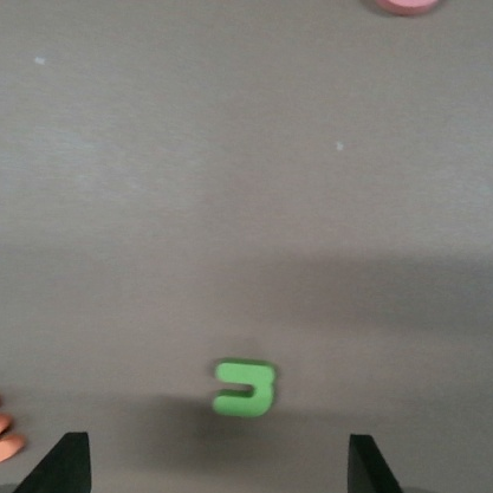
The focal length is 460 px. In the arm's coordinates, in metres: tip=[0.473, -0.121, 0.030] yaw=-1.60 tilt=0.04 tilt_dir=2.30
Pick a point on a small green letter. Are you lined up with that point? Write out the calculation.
Small green letter: pixel (252, 402)
Where the gripper would land: (226, 418)
Error right in the image ≈ 0.012 m
Error up in the image ≈ 0.009 m
Image right, in the arm's axes = (cos(yaw), sin(yaw)) = (cos(-1.60), sin(-1.60)) = (-0.029, -1.000)
Image up, in the arm's axes = (-sin(yaw), cos(yaw)) = (1.000, -0.029)
Move = error right · image right + error up · image up = 0.012 · (-0.029, -1.000) + 0.009 · (1.000, -0.029) = (0.009, -0.012) m
Goal = tip + move = (0.473, -0.121) + (0.009, -0.012) = (0.482, -0.133) m
Distance to move = √(0.009² + (-0.012)²) = 0.015 m
Lined up (within 0.02 m)? 0.015 < 0.02, so yes
